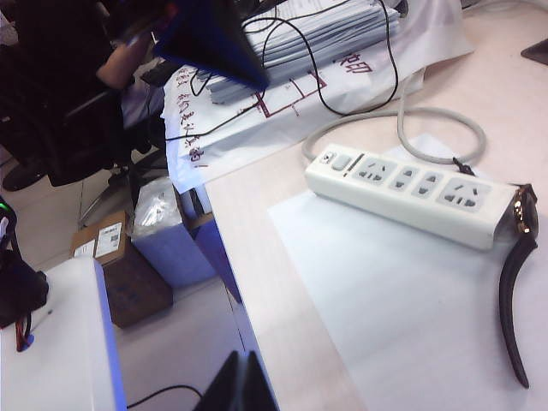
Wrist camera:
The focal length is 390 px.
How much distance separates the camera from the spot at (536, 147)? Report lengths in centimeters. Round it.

39 centimeters

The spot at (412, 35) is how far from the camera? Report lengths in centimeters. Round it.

54 centimeters

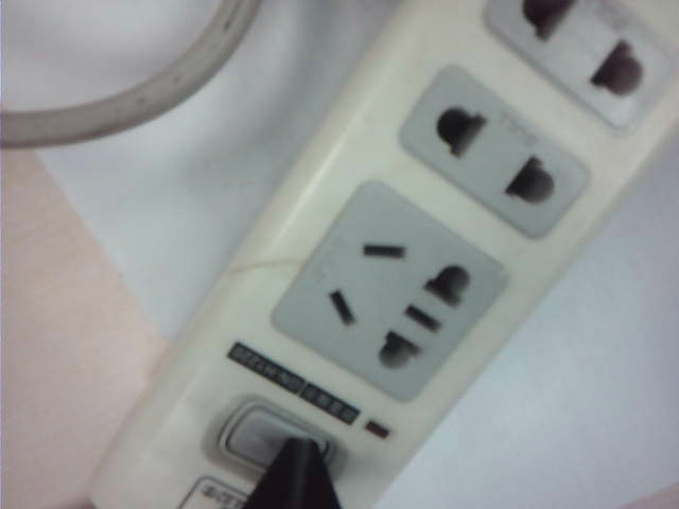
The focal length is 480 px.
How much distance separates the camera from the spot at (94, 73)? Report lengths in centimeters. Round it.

11 centimeters

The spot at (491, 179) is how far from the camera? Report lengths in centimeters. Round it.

9 centimeters

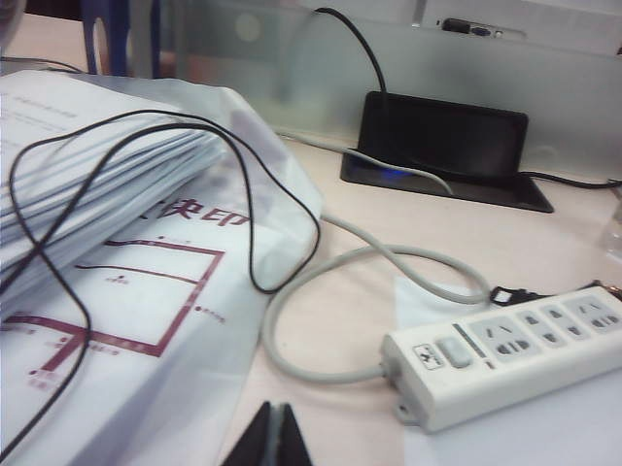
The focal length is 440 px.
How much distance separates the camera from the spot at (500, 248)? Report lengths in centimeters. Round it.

45 centimeters

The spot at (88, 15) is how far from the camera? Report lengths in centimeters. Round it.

52 centimeters

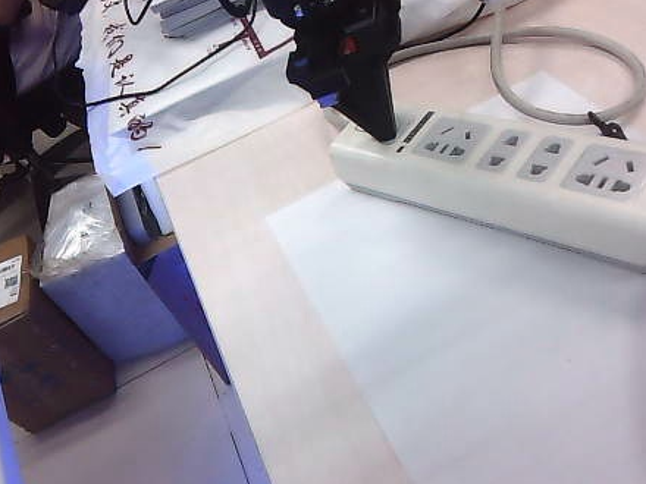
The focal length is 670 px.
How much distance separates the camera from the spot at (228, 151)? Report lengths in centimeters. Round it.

51 centimeters

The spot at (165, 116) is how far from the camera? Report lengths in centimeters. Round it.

55 centimeters

